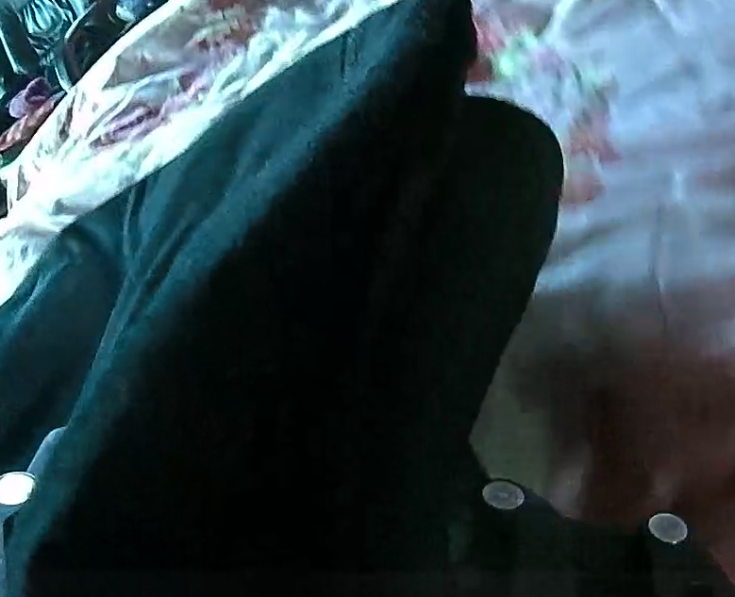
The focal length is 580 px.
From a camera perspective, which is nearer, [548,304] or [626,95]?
[548,304]

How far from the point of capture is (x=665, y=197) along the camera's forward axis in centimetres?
19.1

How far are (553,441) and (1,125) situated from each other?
2306mm

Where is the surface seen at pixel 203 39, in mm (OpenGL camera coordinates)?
(-185, 302, -610)

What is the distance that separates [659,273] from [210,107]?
43.8 centimetres

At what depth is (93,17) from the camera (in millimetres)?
1679

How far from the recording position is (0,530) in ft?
0.220

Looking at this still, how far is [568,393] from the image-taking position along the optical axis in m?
0.176

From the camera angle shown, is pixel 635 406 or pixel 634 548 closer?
pixel 634 548

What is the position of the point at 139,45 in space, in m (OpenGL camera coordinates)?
(-0.282, 0.319, -0.643)

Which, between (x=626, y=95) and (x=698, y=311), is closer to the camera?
(x=698, y=311)

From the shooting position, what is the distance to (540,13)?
0.958ft

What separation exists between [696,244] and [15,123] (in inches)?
85.02

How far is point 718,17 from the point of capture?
0.694ft

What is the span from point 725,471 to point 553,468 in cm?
5.3

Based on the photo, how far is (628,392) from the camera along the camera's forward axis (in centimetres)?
16.3

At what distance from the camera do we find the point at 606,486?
0.150 meters
